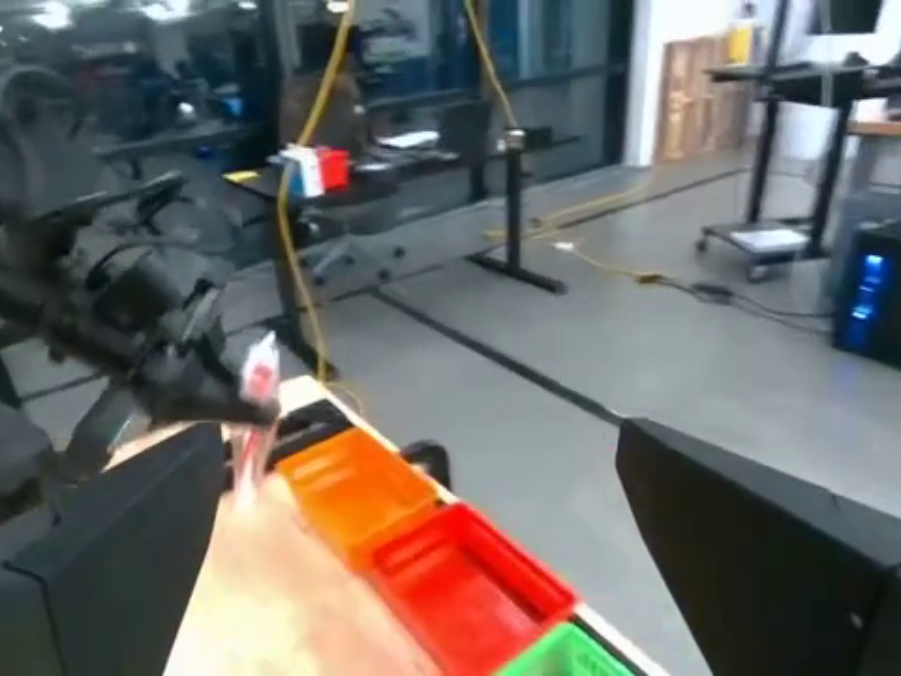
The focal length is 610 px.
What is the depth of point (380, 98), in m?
4.015
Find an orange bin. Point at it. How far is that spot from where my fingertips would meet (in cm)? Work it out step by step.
Where the fingertips would meet: at (432, 441), depth: about 10.9 cm
Orange bin: at (365, 496), depth: about 65.2 cm
Forward = object depth - fingertip depth = 65.2 - 10.9 = 54.3 cm
Right of the fingertips: about -2.0 cm
Down from the fingertips: about 15.2 cm
Distance = sqrt(forward^2 + right^2 + down^2) = sqrt(54.3^2 + (-2.0)^2 + 15.2^2) = 56.4 cm
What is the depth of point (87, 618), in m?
0.064
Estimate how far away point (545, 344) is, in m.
2.726
